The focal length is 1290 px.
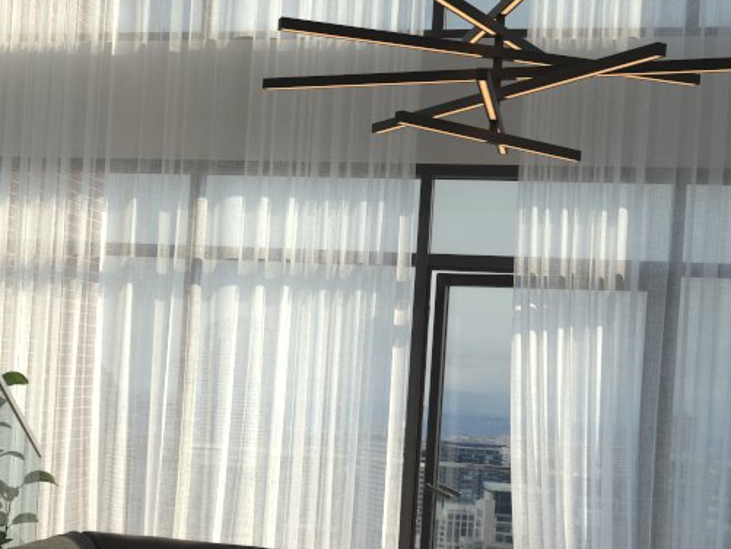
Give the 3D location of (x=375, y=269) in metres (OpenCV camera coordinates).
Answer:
(0.05, -0.02, 6.39)

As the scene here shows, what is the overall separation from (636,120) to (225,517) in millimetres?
2681

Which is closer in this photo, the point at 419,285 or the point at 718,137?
the point at 718,137

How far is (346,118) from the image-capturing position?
646cm

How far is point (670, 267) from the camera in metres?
6.16

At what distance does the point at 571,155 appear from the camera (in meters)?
3.31

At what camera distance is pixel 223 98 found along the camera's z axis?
6559 mm

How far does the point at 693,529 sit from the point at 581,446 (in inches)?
24.1

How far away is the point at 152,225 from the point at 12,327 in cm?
89

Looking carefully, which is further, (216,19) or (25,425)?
(216,19)

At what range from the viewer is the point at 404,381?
6195mm

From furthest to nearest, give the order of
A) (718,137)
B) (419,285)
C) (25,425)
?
(419,285) → (718,137) → (25,425)

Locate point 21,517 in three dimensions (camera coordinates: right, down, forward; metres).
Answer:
(-1.30, 0.92, 4.77)

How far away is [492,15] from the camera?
3.20m

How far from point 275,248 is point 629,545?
216 centimetres

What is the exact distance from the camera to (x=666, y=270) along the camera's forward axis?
6.05 meters

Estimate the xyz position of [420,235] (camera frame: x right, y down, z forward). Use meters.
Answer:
(0.27, -0.19, 6.47)

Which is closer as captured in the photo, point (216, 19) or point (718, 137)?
point (718, 137)

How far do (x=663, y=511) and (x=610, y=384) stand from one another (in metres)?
0.65

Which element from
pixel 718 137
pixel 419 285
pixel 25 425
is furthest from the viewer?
pixel 419 285

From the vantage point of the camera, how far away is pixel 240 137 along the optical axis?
6586 millimetres

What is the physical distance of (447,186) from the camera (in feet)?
21.5

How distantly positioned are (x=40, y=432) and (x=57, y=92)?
1.74 m
